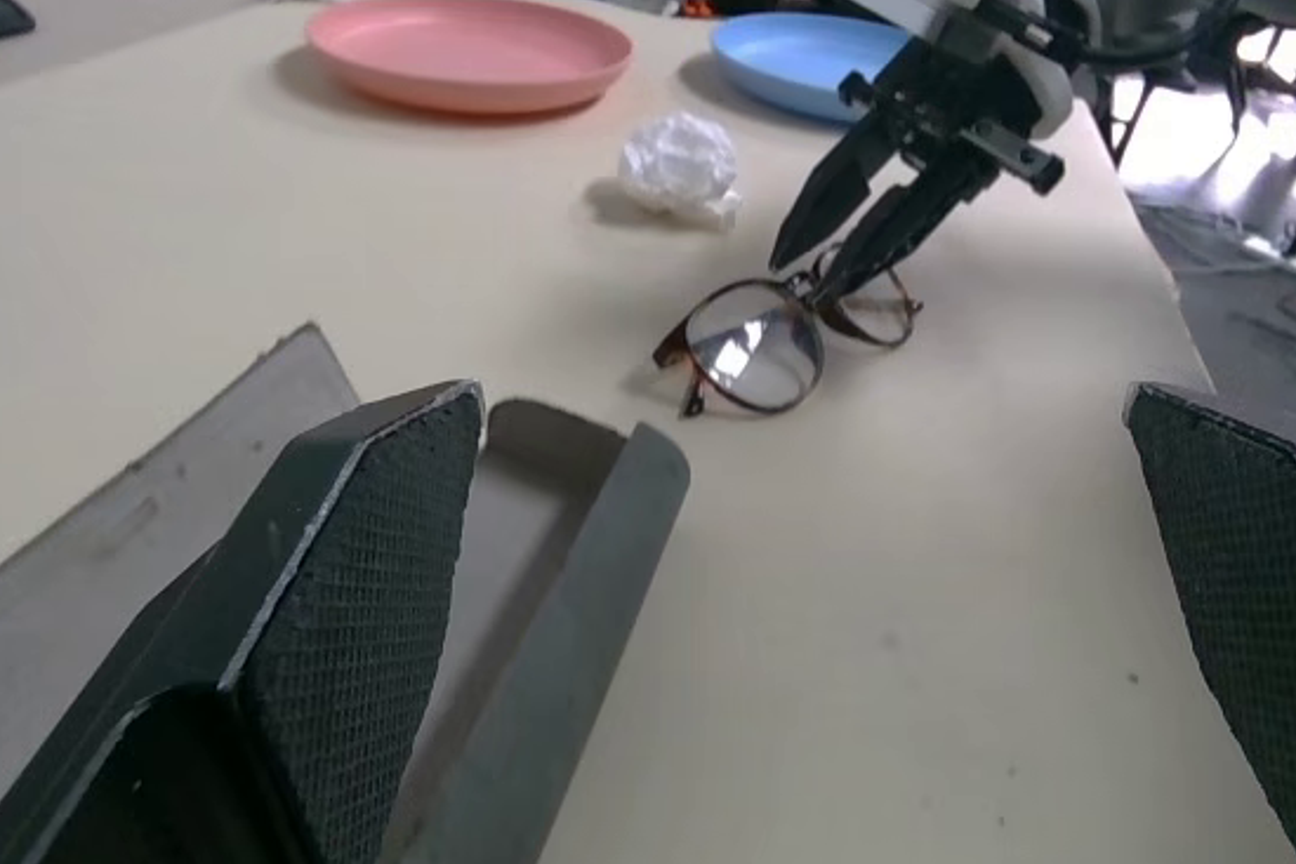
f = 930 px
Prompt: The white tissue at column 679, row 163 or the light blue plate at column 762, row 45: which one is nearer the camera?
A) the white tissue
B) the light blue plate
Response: A)

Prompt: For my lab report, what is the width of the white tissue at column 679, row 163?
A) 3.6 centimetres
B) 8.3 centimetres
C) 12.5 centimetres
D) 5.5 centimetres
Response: D)

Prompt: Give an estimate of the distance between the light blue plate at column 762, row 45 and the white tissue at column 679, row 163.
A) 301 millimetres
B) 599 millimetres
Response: A)

